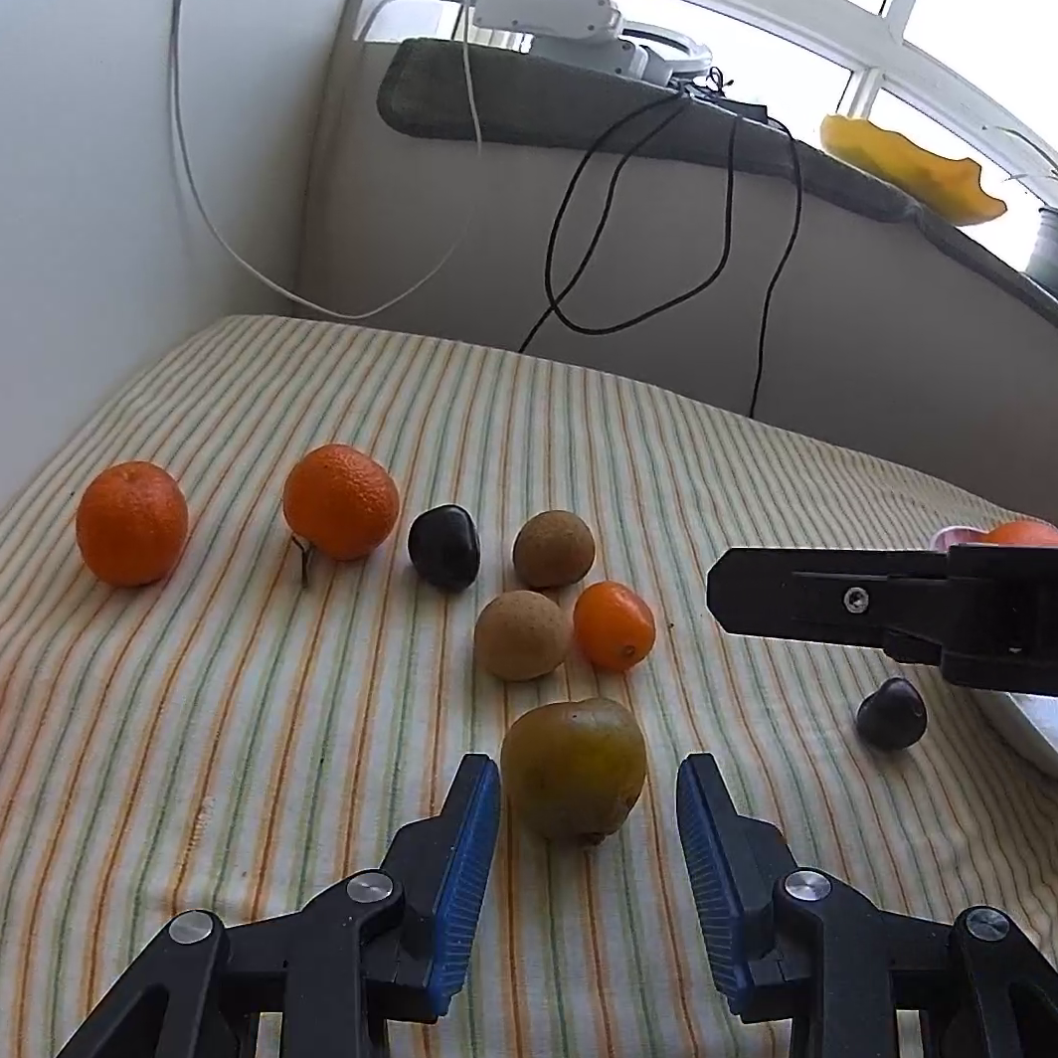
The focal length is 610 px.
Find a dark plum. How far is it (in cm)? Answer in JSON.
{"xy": [444, 546], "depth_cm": 17.6}
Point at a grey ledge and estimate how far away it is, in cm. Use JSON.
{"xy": [562, 103], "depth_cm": 32.3}
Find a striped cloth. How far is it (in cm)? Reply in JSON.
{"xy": [254, 750], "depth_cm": 12.8}
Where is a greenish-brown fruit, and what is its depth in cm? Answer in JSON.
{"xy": [574, 770], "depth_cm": 12.3}
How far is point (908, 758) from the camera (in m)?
0.187
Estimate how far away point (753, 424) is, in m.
0.348
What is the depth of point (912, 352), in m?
0.460
